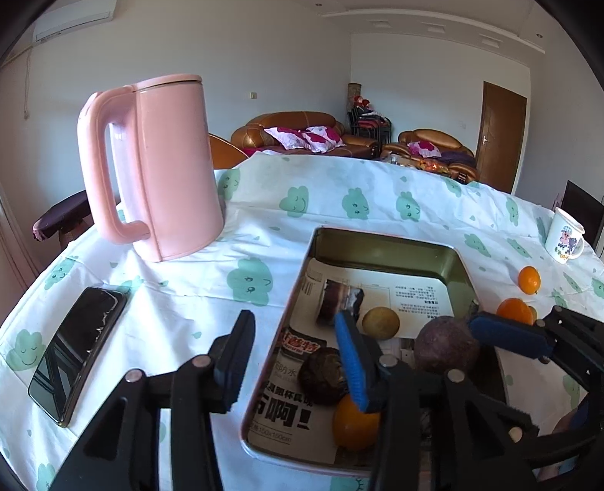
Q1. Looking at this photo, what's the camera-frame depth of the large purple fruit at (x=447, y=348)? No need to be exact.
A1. about 11 cm

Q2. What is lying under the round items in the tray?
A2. A sheet of printed newspaper is under them.

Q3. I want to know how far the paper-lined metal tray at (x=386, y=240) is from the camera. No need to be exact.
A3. about 22 cm

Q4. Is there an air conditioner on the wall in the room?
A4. Yes, there is a white air conditioner high on the wall.

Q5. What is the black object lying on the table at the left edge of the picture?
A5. A smartphone

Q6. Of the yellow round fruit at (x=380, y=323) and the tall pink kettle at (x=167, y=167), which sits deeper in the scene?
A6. the tall pink kettle

